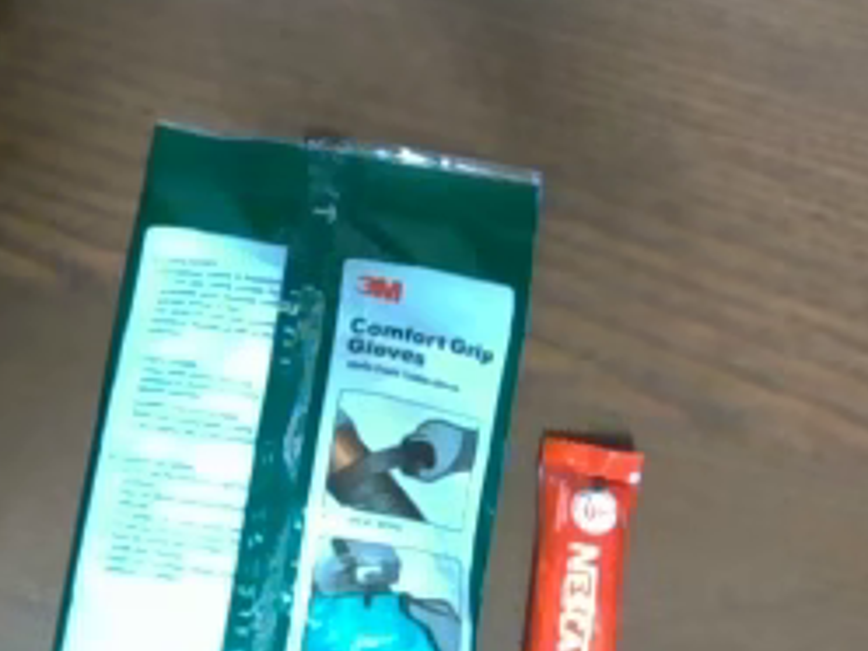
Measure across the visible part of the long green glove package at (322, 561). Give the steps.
Actual span: about 12.9 cm
Endpoints: (78, 533), (478, 579)
Apparent span = sqrt((478 - 78)^2 + (579 - 533)^2) = 403 px
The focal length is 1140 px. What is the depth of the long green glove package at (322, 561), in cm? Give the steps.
Depth = focal length * actual span / apparent span = 1140 * 12.9 / 403 = 36.5 cm
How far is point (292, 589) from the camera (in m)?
0.358
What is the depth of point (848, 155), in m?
0.422
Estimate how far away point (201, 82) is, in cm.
41.4
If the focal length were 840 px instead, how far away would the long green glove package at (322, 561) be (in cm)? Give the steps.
Depth = focal length * actual span / apparent span = 840 * 12.9 / 403 = 26.9 cm
